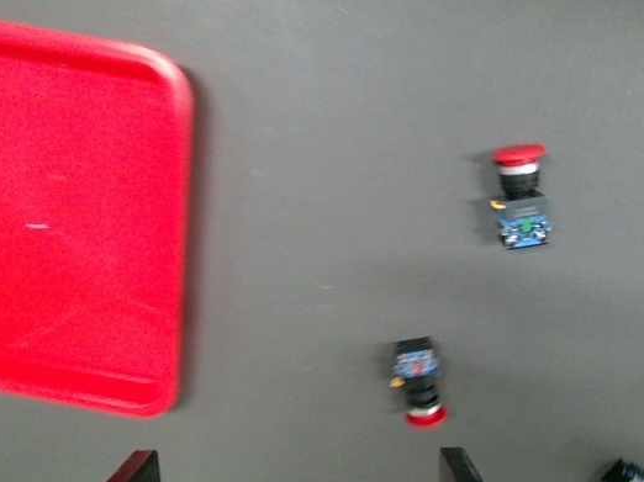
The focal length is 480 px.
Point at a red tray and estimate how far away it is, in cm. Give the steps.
Pixel: (58, 221)
Endpoints: (47, 399), (65, 33)
Size in pixels = √((65 − 47)² + (399 − 33)²) = 366 px
Actual size ≈ 33.8 cm
Depth = focal length × actual size / size in pixels = 480 × 33.8 / 366 = 44.3 cm
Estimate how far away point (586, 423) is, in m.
0.459
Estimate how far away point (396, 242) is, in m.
0.420
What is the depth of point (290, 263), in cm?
43.5
